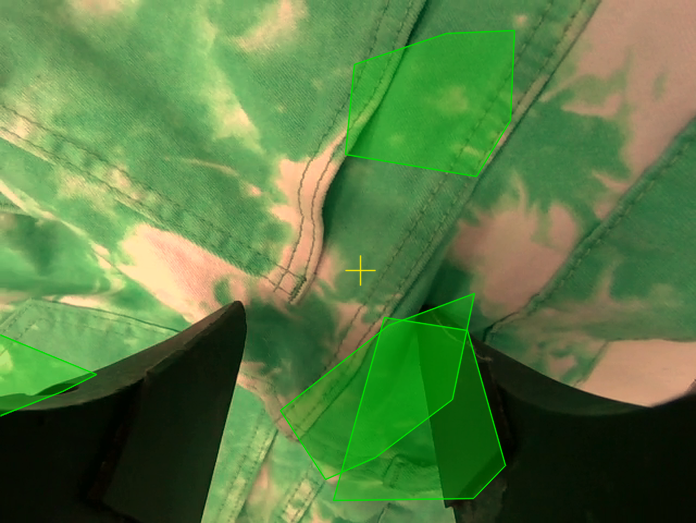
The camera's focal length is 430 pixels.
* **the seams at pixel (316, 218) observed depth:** 14.0 centimetres
